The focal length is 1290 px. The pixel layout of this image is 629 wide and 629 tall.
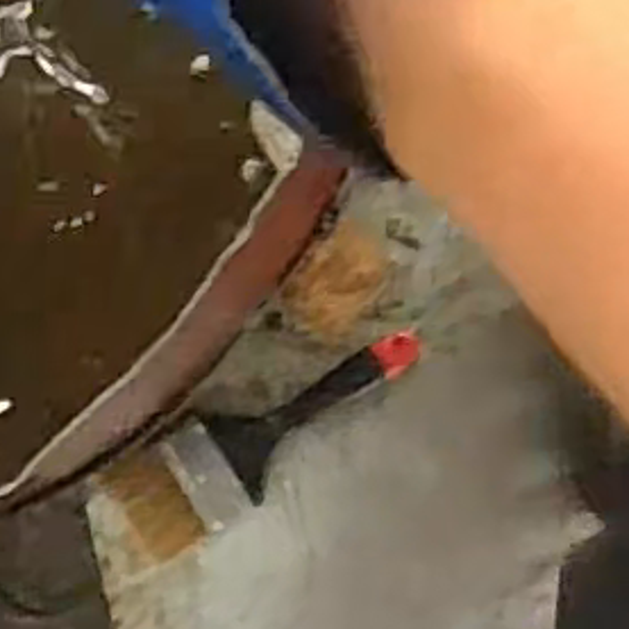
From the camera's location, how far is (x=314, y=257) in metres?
0.607

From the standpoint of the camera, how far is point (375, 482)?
797 millimetres

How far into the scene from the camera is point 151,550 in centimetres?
77.6

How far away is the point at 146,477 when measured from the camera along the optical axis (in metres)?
0.775

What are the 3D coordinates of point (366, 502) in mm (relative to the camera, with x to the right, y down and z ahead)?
(32, 117, 795)

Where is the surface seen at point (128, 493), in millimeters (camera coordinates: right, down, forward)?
(-113, 109, 776)

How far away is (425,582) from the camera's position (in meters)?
0.794

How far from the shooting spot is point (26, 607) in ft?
2.622

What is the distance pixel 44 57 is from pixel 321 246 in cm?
15.4

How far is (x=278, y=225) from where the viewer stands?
0.591 metres

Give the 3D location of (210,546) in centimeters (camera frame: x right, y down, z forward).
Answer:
(-6.3, 14.0, 77.5)

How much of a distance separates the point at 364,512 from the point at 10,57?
381mm

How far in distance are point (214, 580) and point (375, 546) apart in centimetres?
10.2

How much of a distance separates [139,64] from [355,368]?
312 mm

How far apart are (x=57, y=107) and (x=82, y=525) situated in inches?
13.66

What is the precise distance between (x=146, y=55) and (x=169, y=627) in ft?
1.276

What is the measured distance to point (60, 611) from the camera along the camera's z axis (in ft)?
2.620

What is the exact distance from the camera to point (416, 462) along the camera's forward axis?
80.0cm
